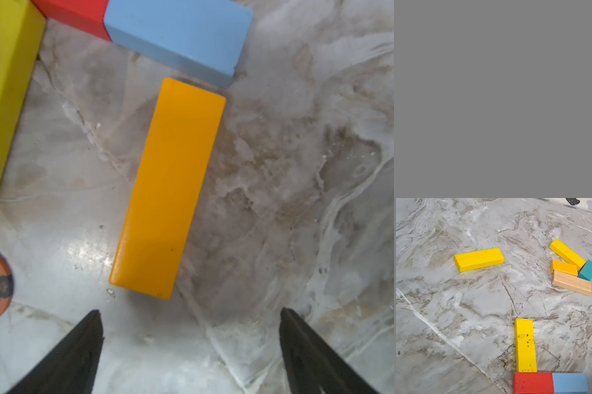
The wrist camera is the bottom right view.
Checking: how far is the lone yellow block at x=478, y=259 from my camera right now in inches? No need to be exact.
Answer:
approximately 18 in
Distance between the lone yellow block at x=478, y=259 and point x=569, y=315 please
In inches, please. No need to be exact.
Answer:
approximately 8 in
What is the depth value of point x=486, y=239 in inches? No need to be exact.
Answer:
approximately 20 in
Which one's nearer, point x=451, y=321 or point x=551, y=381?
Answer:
point x=551, y=381
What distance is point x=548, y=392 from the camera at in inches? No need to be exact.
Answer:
approximately 13 in
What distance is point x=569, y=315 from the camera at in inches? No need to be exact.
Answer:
approximately 17 in
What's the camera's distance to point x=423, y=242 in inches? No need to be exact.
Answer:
approximately 19 in
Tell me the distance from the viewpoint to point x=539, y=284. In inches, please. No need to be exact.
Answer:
approximately 18 in
